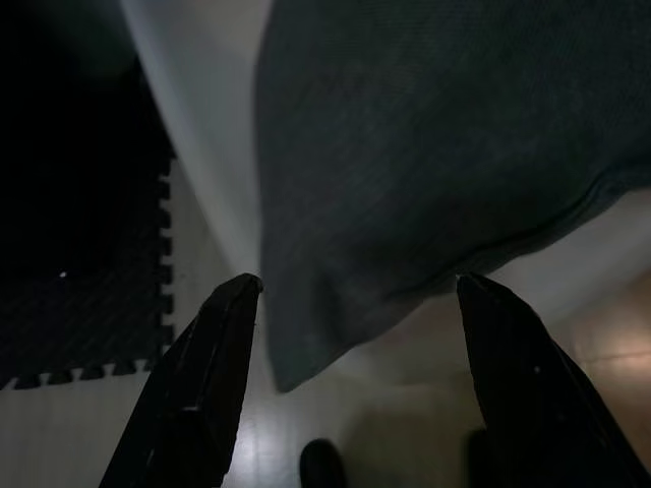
Straight-line distance, the dark interlocking foam mat at (82, 316) to pixel (177, 319)?
About 158 mm
Tell me the distance from the camera to the dark interlocking foam mat at (82, 316).
About 682 mm
Quick sanity check: pixel (493, 352) more than 37 mm out from the camera?
Yes
How much distance separates the camera from pixel (168, 250)?
About 734 mm
Measure pixel (179, 281) to pixel (493, 352), straight line.
About 687 mm
